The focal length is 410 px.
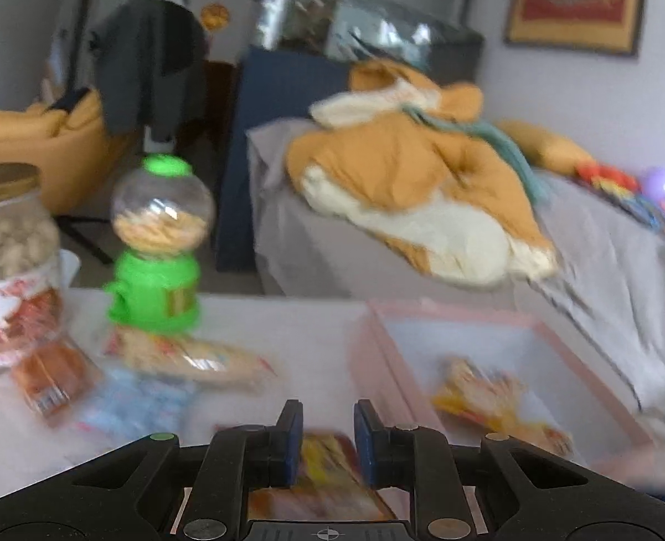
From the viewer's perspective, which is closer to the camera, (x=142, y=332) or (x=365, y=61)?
(x=142, y=332)

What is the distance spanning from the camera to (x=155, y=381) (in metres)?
0.263

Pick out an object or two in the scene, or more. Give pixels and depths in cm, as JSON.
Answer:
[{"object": "pale blue packet", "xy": [131, 403], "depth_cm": 23.8}, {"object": "grey sofa", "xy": [629, 275], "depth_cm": 78.2}, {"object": "long packet", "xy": [186, 359], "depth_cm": 26.9}, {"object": "red-and-yellow packet", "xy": [325, 475], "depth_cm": 21.8}, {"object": "green candy dispenser", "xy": [156, 253], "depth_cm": 31.5}, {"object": "small brown packet", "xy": [47, 380], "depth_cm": 21.9}]

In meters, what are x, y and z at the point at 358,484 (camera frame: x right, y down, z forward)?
(0.016, 0.126, 0.222)

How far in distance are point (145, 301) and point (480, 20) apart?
197.0 cm

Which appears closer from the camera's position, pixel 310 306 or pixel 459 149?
pixel 310 306

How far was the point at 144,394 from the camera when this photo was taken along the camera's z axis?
0.815 feet

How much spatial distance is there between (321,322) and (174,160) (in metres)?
0.213

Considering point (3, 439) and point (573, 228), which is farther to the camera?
point (573, 228)

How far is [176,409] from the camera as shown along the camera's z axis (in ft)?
0.818

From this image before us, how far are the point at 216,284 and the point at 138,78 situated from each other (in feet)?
2.662

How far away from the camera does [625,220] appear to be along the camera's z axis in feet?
2.684

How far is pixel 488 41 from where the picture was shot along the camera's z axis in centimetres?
157.7

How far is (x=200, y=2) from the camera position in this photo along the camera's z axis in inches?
152.68

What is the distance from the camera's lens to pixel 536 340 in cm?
38.5

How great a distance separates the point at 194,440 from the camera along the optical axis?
24.2 cm

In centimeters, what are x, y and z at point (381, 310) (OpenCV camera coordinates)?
(4.0, 3.3, 33.9)

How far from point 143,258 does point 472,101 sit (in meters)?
1.166
